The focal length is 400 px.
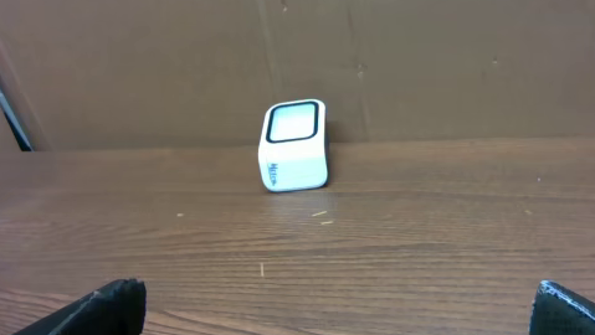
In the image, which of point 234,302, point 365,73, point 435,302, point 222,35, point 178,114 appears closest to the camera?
point 435,302

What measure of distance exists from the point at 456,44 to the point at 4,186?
824 mm

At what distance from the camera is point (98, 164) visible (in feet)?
2.640

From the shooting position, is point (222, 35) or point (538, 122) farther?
point (222, 35)

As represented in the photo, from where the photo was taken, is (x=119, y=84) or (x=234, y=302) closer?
(x=234, y=302)

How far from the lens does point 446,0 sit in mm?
517

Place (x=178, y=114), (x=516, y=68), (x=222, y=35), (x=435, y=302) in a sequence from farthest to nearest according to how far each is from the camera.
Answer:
(x=178, y=114)
(x=222, y=35)
(x=516, y=68)
(x=435, y=302)

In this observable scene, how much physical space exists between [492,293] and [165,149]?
0.653 metres

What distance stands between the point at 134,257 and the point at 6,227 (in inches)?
10.74

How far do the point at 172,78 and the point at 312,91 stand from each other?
27.6cm

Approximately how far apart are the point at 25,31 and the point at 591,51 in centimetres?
100.2

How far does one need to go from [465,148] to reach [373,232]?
233 millimetres

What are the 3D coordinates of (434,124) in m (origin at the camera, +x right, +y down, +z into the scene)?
(0.212, -0.066, 0.604)

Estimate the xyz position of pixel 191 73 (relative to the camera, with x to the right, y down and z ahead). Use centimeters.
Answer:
(-18.6, -16.8, 73.5)

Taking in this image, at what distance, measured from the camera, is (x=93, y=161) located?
0.817m

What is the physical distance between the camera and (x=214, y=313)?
374 mm

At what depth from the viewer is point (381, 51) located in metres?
0.583

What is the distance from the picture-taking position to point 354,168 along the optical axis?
577 mm

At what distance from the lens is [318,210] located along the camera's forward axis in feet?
1.624

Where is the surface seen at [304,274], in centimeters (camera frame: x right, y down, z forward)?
(0.8, 10.4, 39.5)

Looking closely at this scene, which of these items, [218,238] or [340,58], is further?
[340,58]

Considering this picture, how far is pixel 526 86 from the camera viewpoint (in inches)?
20.75

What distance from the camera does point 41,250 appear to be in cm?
54.5
